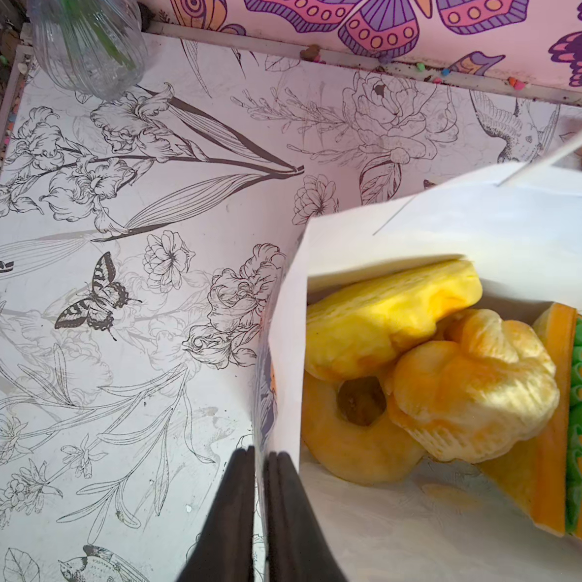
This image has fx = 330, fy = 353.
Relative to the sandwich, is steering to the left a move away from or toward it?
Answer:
away from
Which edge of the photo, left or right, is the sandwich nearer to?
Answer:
right
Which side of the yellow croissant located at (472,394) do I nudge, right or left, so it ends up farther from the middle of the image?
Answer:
left
